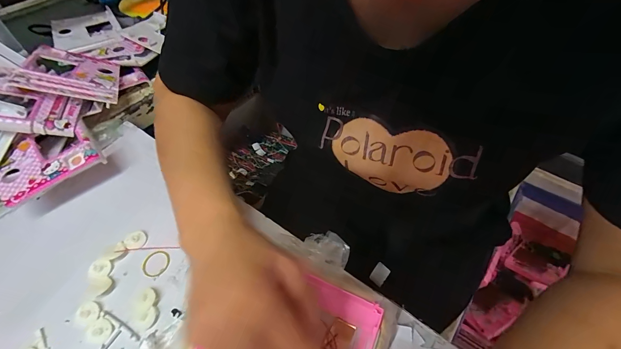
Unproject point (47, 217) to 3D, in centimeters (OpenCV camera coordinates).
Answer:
(-33.9, 5.5, 37.1)

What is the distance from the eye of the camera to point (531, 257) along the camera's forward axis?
785 millimetres

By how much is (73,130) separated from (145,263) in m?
0.213

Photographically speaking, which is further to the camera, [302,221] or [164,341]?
[302,221]

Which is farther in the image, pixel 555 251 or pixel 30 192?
pixel 555 251

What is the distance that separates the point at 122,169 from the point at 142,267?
16.3cm

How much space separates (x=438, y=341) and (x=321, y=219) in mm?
228

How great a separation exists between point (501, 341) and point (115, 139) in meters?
0.530

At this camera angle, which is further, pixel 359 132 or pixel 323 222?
pixel 323 222

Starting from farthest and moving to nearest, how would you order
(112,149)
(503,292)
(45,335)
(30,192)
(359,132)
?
(503,292)
(112,149)
(30,192)
(45,335)
(359,132)

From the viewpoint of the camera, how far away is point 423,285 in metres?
0.370

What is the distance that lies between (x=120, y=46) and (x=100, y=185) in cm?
29.6

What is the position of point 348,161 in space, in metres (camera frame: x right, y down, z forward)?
(0.036, -0.013, 0.276)

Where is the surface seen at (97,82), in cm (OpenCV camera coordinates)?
(-32.0, -13.8, 43.3)

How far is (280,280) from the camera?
19.8 cm

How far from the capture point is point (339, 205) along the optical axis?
0.459 m

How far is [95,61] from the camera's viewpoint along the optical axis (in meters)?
0.475

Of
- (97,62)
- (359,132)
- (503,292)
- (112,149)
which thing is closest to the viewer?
(359,132)

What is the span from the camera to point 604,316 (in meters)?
0.194

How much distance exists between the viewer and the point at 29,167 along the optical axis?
356 mm

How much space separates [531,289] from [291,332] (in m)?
0.726

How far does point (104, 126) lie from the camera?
44.2cm

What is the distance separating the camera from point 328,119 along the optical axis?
0.898 feet
